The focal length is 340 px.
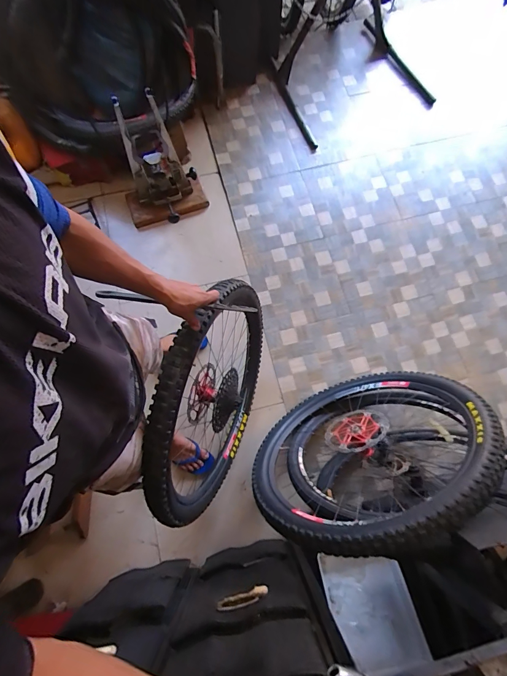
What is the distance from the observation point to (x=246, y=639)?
67.3cm

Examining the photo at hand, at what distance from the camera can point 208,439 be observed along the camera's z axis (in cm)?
108.6

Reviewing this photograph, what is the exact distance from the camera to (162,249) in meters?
1.614

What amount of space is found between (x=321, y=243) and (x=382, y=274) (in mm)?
316

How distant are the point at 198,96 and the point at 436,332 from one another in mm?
1648

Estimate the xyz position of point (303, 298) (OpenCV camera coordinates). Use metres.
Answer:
(0.226, -0.178, 1.551)

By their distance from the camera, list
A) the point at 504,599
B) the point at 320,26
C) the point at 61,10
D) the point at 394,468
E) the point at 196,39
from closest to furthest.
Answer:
the point at 504,599 < the point at 394,468 < the point at 61,10 < the point at 196,39 < the point at 320,26

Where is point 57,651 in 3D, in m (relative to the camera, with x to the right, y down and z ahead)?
(-0.210, 0.335, 0.368)

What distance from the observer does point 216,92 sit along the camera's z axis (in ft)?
5.790

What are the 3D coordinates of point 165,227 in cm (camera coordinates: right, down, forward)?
(-41.6, -52.3, 162.5)

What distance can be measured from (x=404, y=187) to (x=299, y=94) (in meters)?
0.772

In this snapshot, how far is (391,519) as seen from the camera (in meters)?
0.762

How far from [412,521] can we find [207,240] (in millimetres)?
1362

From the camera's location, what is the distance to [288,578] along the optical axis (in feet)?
2.923

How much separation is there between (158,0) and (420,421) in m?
1.768

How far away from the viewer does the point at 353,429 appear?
3.509 ft

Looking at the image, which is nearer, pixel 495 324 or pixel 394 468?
pixel 394 468

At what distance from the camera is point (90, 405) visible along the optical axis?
38.2 centimetres

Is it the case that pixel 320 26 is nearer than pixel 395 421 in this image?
No

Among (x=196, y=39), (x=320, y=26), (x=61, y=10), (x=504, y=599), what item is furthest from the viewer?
(x=320, y=26)

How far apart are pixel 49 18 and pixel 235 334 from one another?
133.7 cm

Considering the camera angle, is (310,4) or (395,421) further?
(310,4)

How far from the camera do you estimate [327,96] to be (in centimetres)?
185.7
